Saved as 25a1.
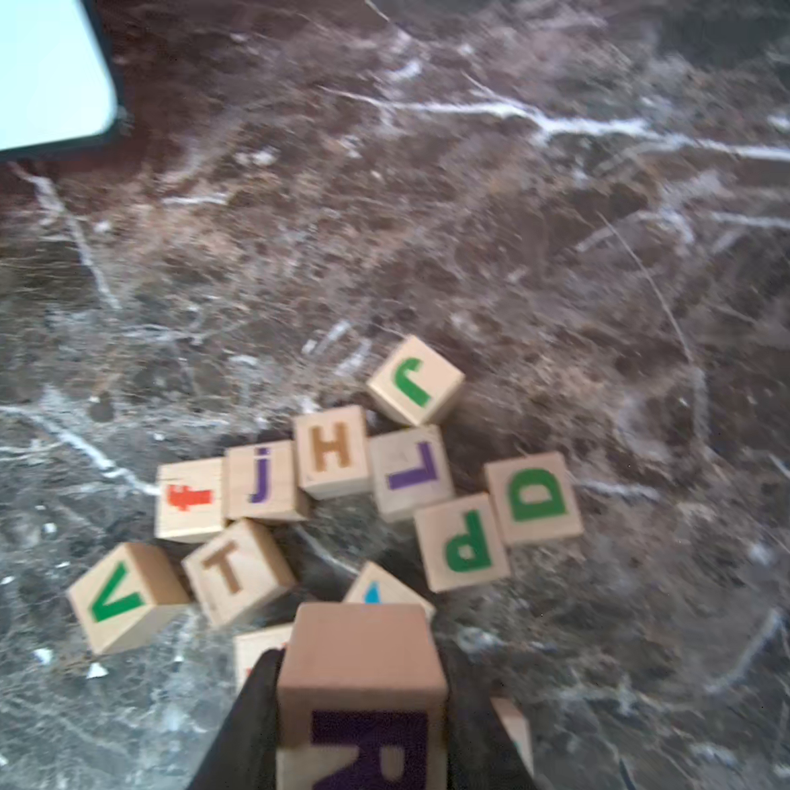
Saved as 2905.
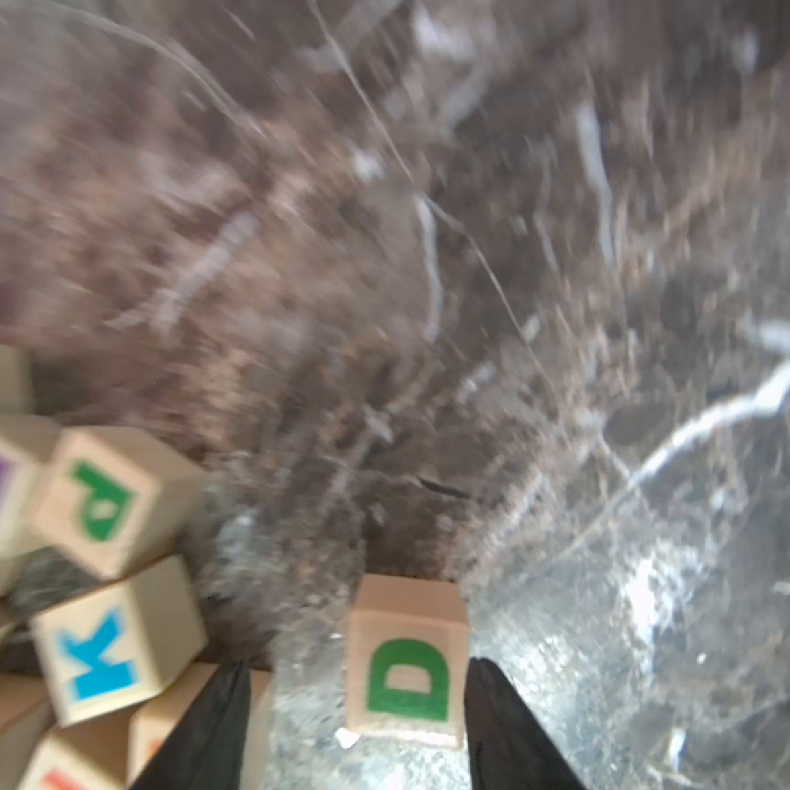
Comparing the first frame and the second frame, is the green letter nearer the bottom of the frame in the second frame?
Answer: Yes.
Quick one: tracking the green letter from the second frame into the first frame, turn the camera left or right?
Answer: Right.
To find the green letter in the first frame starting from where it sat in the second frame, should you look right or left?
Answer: Right.
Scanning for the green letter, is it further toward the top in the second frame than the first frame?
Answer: No.
